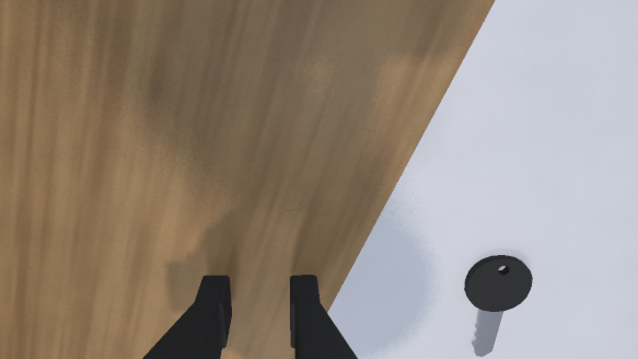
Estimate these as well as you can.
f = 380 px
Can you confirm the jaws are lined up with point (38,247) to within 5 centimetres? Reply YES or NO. NO
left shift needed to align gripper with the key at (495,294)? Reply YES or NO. NO
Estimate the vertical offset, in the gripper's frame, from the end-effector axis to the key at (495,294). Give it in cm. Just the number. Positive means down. -0.2
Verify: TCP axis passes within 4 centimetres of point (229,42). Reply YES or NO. NO
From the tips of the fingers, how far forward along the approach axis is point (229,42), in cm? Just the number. 0.6
